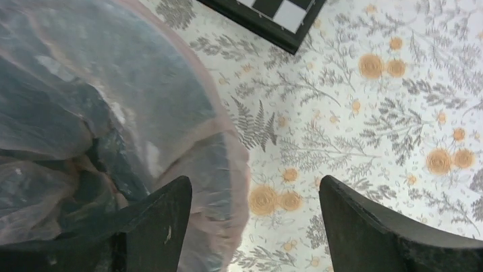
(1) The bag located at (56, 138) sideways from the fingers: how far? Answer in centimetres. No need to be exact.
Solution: 19 cm to the left, more or less.
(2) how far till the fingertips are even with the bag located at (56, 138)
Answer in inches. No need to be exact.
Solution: 4 in along the approach axis.
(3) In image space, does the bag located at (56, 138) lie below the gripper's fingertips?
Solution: No.
